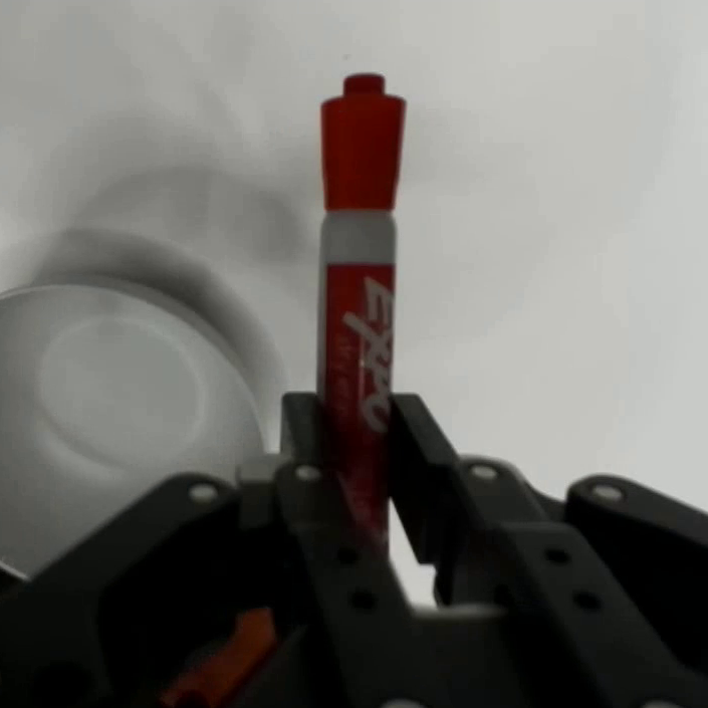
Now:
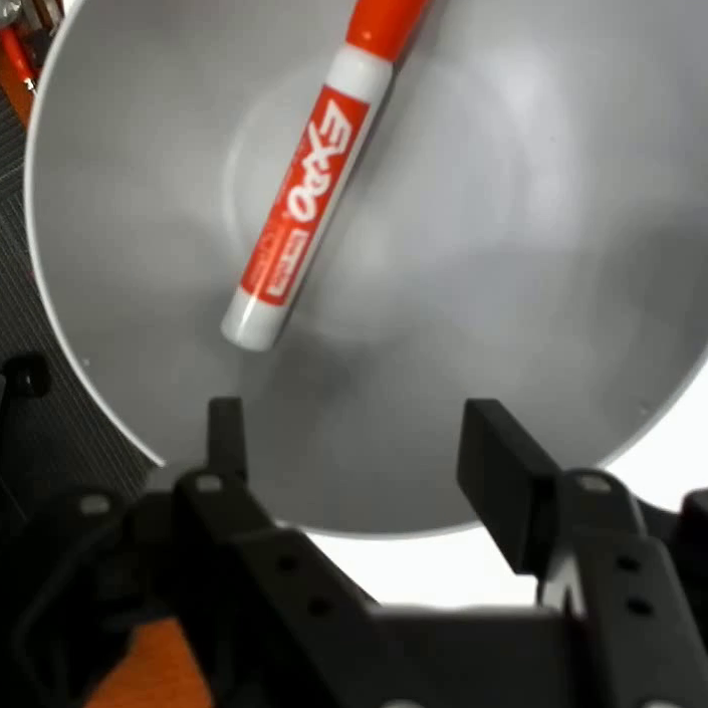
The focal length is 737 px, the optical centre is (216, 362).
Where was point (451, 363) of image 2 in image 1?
[199, 462]
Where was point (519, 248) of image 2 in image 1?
[201, 393]
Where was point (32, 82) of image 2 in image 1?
out of view
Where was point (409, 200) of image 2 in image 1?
[137, 388]
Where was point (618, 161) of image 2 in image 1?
[208, 352]
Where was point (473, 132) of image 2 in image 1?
[148, 346]
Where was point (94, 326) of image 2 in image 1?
out of view
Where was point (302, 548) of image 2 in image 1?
on the gripper
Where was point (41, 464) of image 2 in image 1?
hidden
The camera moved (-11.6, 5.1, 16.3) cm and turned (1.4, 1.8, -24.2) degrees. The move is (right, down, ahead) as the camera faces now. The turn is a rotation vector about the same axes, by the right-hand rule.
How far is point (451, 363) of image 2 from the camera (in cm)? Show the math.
In image 1: (199, 462)
Lens distortion: small
Without the rotation = (199, 462) rotated by (-1.4, -1.8, 24.2) degrees = (133, 459)
Disparity in x = 133 − 451 = -318 px
Pixels from centre = 133 − 216 = -83 px
Depth = (focal length × move right − pixels from centre × move ahead) / disparity = (737 × (-11.6) − (-83) × 16.3) / (-318) = (-8549.2 − (-1352.9)) / (-318) = -7196.3 / (-318) = 22.6 cm
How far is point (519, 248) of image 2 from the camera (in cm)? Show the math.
In image 1: (201, 393)
Lens distortion: small
Without the rotation = (201, 393) rotated by (-1.4, -1.8, 24.2) degrees = (163, 397)
Disparity in x = 163 − 519 = -356 px
Pixels from centre = 163 − 216 = -53 px
Depth = (focal length × move right − pixels from centre × move ahead) / disparity = (737 × (-11.6) − (-53) × 16.3) / (-356) = (-8549.2 − (-863.9)) / (-356) = -7685.3 / (-356) = 21.6 cm
